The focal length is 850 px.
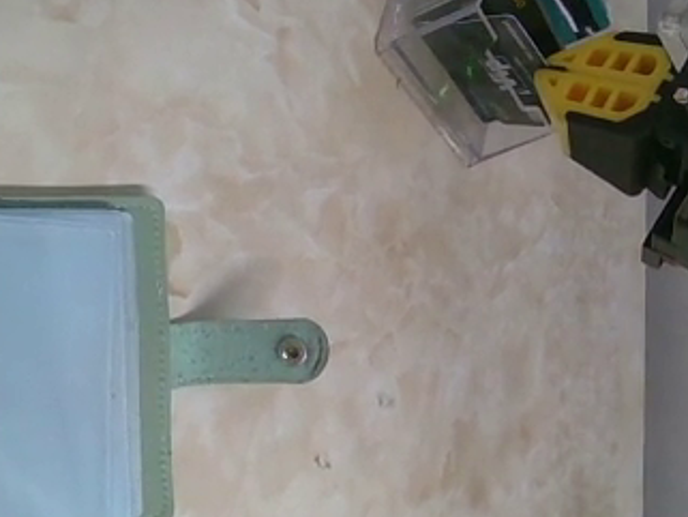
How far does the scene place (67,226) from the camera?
0.753 feet

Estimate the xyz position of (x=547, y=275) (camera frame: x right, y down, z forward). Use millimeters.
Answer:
(132, 11, 551)

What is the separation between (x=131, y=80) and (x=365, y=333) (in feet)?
0.529

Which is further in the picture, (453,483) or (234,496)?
(453,483)

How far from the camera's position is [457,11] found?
386 mm

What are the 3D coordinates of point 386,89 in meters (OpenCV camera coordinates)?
(0.020, -0.078, 0.386)

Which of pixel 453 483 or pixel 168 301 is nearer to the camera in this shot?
pixel 168 301

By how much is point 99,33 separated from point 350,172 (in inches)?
5.44

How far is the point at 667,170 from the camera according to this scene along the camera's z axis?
358mm

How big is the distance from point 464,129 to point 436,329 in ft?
0.348

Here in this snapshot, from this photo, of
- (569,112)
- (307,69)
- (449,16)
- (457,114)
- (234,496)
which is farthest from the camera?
(457,114)

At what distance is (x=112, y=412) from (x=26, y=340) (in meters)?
0.039

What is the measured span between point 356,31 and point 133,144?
0.140 m

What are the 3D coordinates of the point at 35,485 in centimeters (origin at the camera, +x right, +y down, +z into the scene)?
(-8.2, 6.0, 22.3)

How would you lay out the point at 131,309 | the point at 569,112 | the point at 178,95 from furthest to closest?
the point at 569,112
the point at 178,95
the point at 131,309

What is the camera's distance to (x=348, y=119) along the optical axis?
1.181 ft

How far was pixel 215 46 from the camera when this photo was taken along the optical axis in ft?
0.959

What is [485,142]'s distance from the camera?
464mm

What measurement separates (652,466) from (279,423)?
562 mm

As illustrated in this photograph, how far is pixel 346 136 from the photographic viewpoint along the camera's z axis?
1.181 ft

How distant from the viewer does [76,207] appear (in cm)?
24.3

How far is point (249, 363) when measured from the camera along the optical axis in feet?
0.941

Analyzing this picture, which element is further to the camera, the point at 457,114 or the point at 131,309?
the point at 457,114
